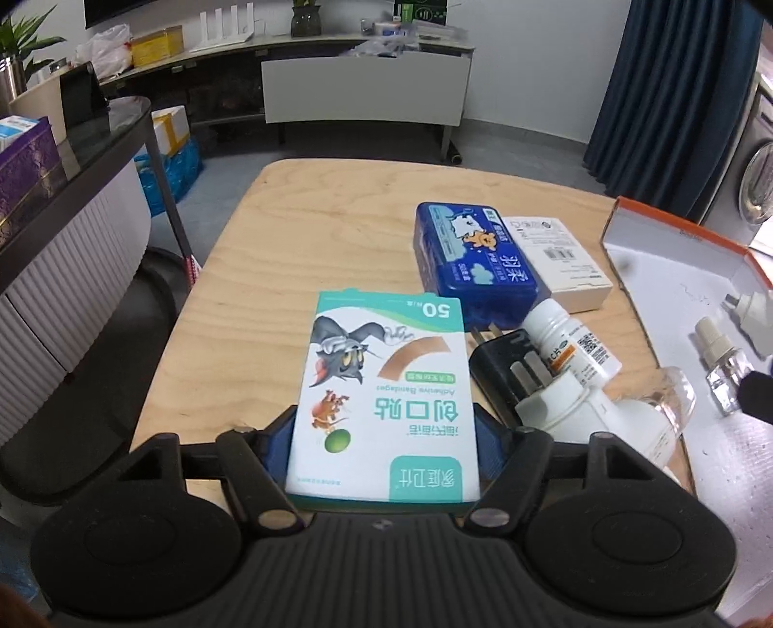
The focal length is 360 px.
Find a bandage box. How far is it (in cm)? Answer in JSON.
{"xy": [387, 387], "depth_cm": 13.9}
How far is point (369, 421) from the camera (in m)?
0.130
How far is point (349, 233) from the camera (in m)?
0.259
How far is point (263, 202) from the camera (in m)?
0.282
